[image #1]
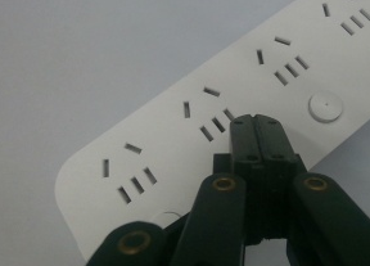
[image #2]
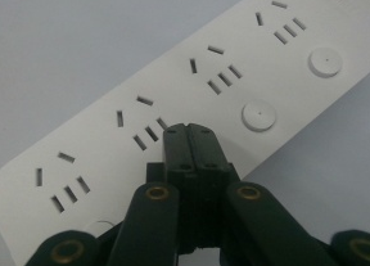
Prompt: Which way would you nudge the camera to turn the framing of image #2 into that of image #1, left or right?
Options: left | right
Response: left

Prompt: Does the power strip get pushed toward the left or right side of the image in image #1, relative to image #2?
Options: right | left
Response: right

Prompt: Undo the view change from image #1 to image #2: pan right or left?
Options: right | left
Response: left

